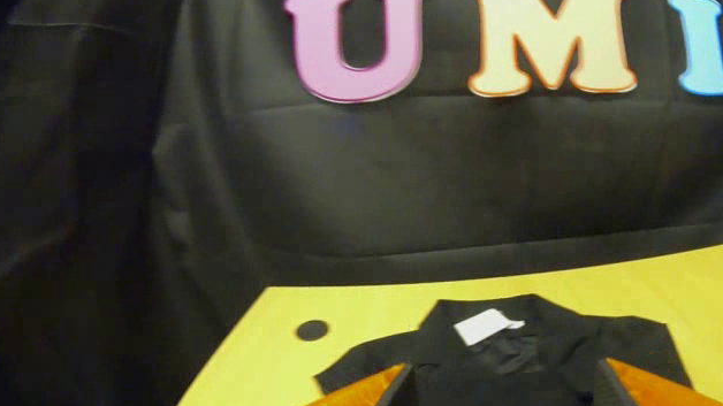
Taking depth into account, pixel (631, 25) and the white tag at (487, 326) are 67.4 cm apart.
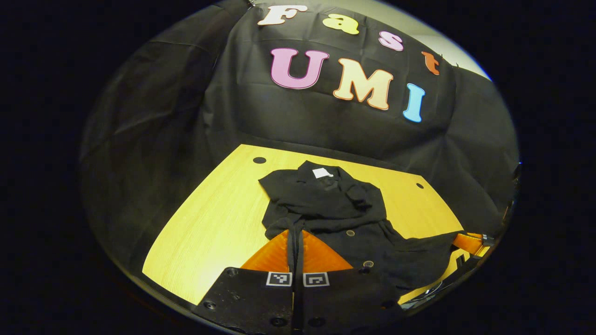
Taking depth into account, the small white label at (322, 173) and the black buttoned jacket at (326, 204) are 17.7 cm apart.
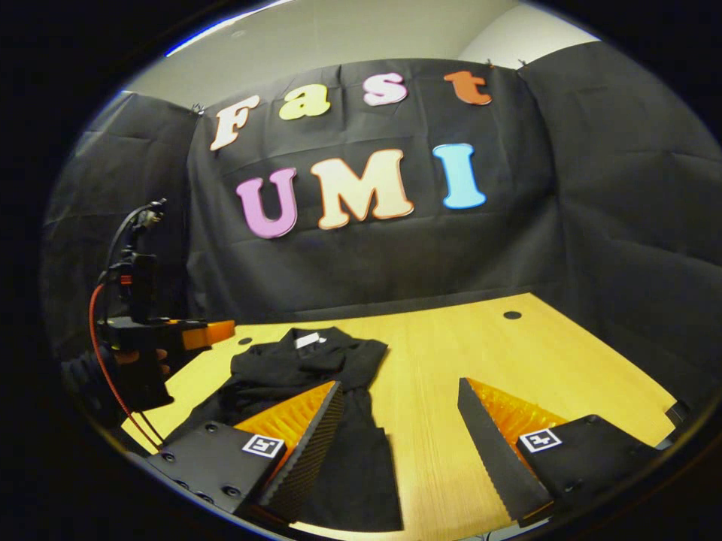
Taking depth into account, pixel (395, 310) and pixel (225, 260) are 79.9 cm apart.
